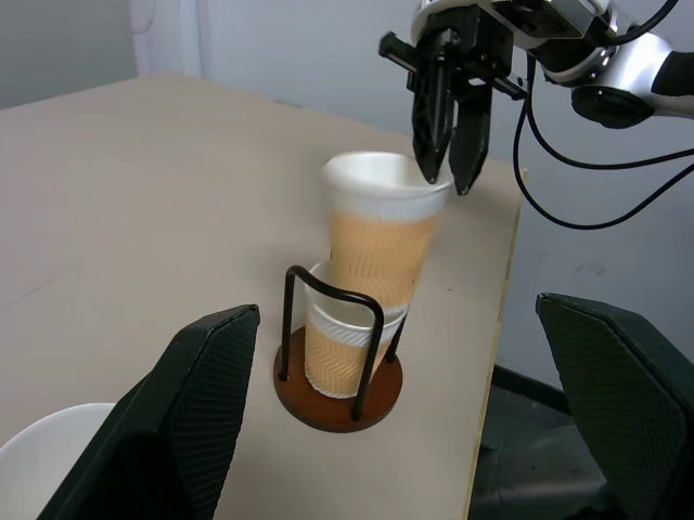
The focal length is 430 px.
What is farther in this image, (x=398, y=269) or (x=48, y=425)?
(x=398, y=269)

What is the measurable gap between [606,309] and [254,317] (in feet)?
0.247

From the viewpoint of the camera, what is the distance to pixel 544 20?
9.45 inches

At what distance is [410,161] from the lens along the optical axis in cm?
26.2

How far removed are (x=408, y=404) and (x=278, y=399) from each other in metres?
0.096

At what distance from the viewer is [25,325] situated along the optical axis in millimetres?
327

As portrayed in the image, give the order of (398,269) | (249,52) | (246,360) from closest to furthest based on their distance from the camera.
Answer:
(246,360) < (398,269) < (249,52)

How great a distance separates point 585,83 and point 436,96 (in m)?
0.204

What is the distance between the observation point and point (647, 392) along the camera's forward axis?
0.214 feet

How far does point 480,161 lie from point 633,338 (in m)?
0.227

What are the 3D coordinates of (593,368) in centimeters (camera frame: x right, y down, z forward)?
(4.7, 2.0, 8.0)

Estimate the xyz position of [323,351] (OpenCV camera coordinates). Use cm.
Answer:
(-1.5, 5.7, 27.0)

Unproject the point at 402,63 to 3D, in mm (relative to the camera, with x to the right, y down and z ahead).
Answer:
(36, -128, 274)

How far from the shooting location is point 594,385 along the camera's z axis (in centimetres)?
8.0

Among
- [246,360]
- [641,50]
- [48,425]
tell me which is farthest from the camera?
[641,50]

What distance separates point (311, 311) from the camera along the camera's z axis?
259 millimetres

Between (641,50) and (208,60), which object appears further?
(208,60)

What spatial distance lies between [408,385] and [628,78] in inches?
12.20

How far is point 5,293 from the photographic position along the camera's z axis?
1.149 feet

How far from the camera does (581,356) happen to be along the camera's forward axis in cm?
8.5

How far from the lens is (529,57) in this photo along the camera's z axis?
35.9 cm

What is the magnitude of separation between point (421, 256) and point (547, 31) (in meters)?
0.154

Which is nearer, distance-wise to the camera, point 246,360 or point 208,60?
point 246,360
